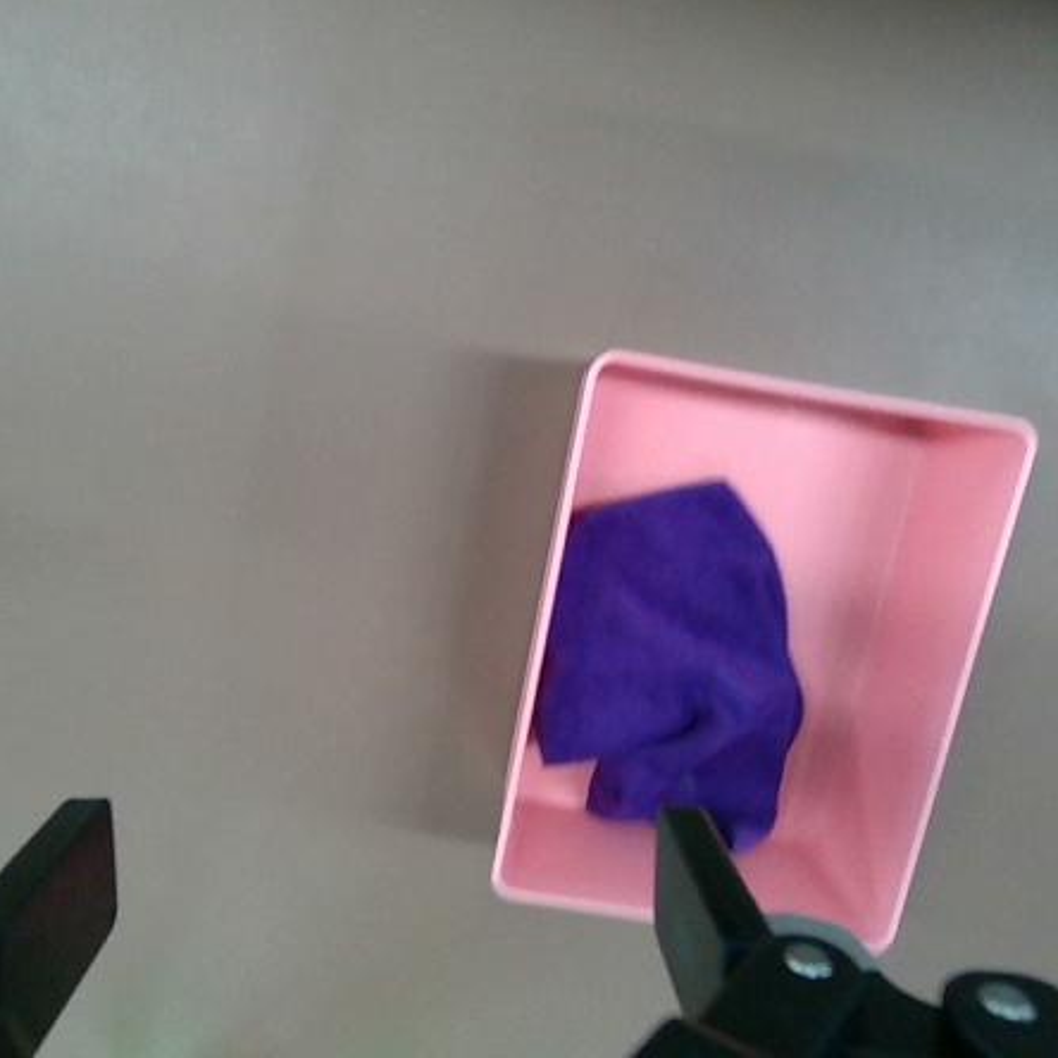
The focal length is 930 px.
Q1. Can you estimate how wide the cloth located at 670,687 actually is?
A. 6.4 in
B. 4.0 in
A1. A

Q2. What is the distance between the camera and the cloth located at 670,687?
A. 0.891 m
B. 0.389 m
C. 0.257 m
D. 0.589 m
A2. D

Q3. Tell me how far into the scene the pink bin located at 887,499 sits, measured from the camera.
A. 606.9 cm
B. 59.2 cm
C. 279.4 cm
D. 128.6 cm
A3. B

